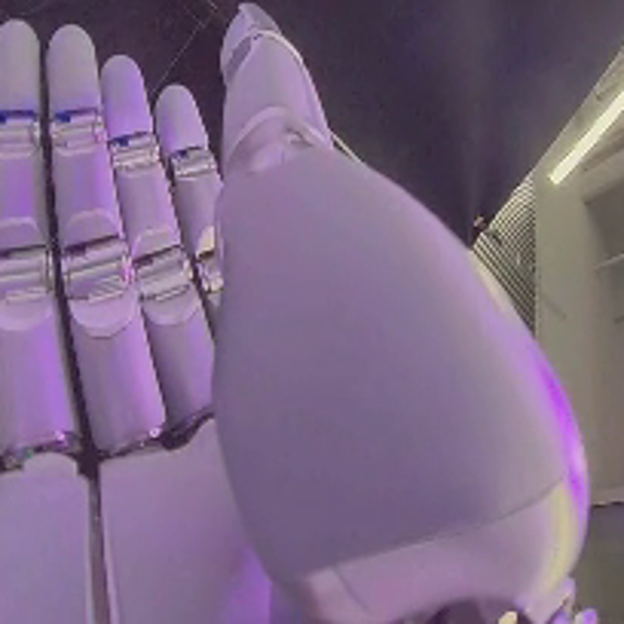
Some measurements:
Input: From where the camera stands, is point column 613, row 230 or point column 81, row 4 closer?
Output: point column 81, row 4
Input: Depth of point column 598, row 215 from the viewer?
Output: 254.8 cm
Input: Quick one: depth of point column 475, row 41?
Output: 85.9 cm
Input: Is it more than 180 cm from the camera to point column 331, row 22? (yes/no)
Output: no
Input: distance camera point column 442, row 44
Output: 86.7 cm
Input: I want to know how far point column 429, row 84 is from the camera.
Output: 93.4 cm
Input: Give me the direct distance from point column 81, row 4 to point column 598, row 215.
Output: 316.4 cm
